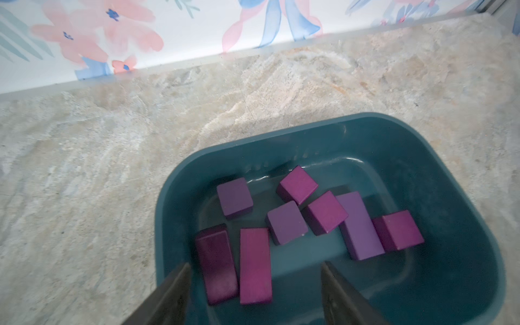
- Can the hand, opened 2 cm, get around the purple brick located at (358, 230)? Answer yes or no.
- no
